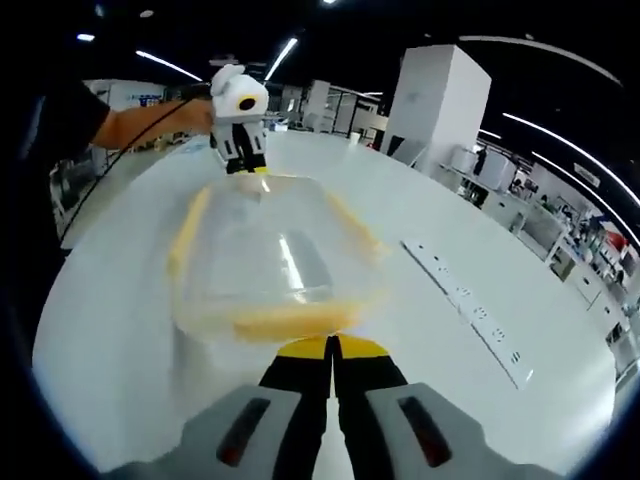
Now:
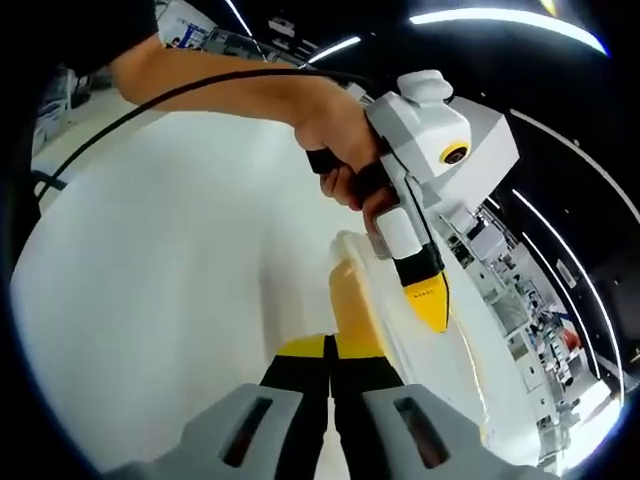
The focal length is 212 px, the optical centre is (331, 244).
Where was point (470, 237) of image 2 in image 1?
[477, 173]
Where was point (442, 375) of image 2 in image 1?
[404, 284]
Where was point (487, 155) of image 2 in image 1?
[458, 90]
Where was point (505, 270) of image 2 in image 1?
[531, 195]
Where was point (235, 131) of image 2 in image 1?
[193, 163]
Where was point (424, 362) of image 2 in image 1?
[369, 272]
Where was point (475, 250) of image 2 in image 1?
[486, 183]
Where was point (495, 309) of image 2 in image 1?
[528, 232]
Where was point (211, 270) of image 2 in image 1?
[164, 237]
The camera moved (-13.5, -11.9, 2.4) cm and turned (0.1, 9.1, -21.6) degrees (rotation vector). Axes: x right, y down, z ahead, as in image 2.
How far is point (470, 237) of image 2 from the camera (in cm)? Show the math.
Match in image 1: (477, 173)
Lens distortion: too large to triangulate
Depth ~ 230.0 cm
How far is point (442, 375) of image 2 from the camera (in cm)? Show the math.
Match in image 1: (404, 284)
Lens distortion: too large to triangulate
Depth ~ 23.3 cm
